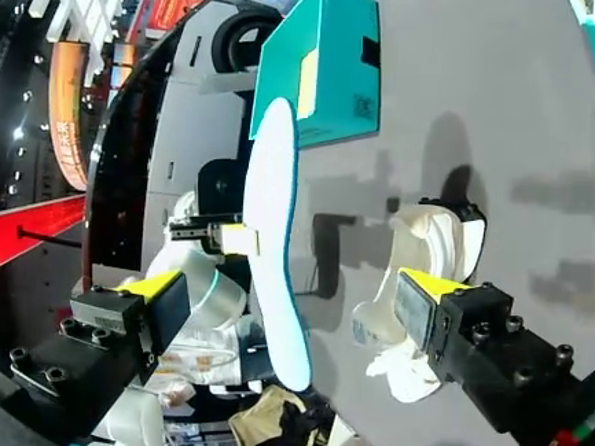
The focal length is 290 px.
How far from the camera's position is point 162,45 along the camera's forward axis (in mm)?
2170

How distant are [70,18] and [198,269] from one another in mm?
7314

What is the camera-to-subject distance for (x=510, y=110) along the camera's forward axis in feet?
0.88

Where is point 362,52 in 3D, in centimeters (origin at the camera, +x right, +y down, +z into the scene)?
(12.3, -31.1, 46.5)

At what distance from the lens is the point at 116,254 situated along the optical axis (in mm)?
2343

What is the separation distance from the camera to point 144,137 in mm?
2319

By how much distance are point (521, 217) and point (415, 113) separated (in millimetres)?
242

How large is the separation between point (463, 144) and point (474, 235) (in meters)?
0.12

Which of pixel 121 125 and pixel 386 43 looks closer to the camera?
pixel 386 43

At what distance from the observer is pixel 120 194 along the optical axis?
7.546ft

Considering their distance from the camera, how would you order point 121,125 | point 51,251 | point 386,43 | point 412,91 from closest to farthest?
point 412,91
point 386,43
point 121,125
point 51,251

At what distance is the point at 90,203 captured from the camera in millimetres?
2165

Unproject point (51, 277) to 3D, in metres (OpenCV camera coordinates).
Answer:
(-5.445, 1.559, 4.769)

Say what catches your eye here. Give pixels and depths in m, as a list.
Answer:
- insole (265,253): 0.231 m

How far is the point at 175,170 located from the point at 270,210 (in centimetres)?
248.2

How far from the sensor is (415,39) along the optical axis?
0.40 metres

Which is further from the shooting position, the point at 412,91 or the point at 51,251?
the point at 51,251

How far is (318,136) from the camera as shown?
24.29 inches
